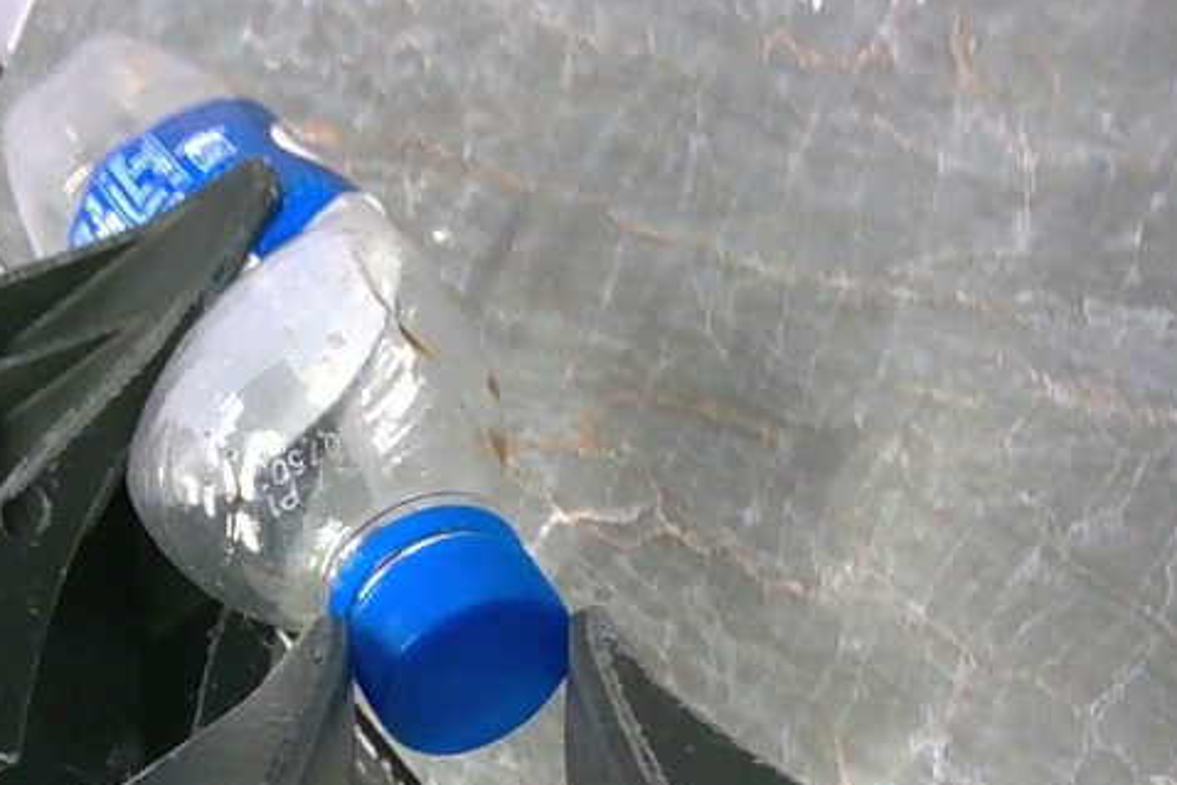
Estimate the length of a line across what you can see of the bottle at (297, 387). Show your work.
Physical size ≈ 6.4 cm
Edge pixels: (129, 472), (453, 310)
Apparent size = √((453 − 129)² + (472 − 310)²) = 362 px
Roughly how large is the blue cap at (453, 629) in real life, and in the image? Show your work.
Physical size ≈ 3.2 cm
Edge pixels: (399, 520), (506, 734)
Apparent size = √((506 − 399)² + (734 − 520)²) = 239 px
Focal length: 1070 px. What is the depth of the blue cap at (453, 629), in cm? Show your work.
Distance from the camera = focal length × physical size ÷ apparent size = 1070 × 3.2 ÷ 239 = 14.3 cm
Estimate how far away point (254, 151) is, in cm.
22.4
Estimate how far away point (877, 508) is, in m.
0.296
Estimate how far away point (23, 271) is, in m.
0.215
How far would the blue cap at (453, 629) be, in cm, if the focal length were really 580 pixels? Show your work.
Distance from the camera = focal length × physical size ÷ apparent size = 580 × 3.2 ÷ 239 = 7.8 cm
